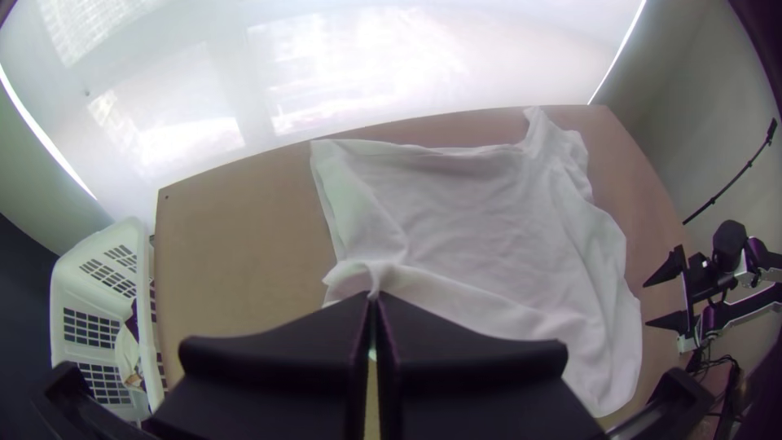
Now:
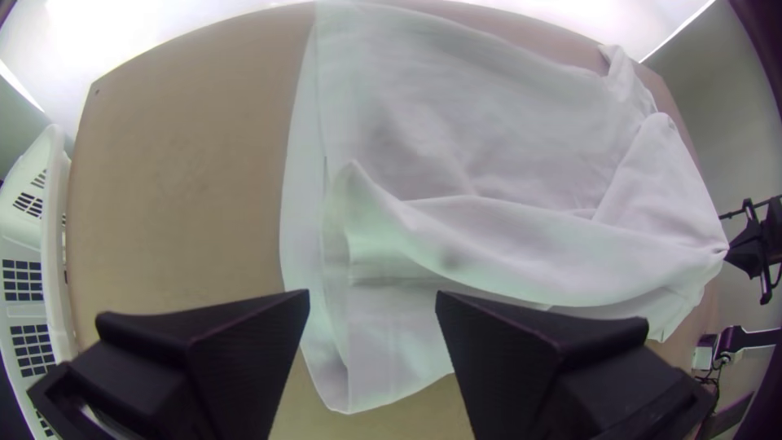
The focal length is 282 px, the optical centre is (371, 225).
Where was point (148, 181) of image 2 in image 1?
[222, 255]
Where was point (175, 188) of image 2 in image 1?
[241, 259]
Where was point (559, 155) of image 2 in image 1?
[468, 216]
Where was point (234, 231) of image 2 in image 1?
[277, 281]
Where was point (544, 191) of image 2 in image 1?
[454, 242]
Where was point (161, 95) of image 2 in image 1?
[222, 204]
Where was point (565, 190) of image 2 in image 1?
[473, 238]
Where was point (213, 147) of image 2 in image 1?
[261, 237]
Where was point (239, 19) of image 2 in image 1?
[263, 153]
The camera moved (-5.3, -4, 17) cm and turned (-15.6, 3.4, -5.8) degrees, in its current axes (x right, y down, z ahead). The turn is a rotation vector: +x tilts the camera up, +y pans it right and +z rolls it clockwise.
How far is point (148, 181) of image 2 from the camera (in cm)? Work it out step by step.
In image 1: (222, 255)
Lens distortion: too large to triangulate
Depth by eye ≈ 17.0 cm
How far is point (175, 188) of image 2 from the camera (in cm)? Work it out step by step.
In image 1: (241, 259)
Lens distortion: too large to triangulate
Depth by eye ≈ 17.3 cm
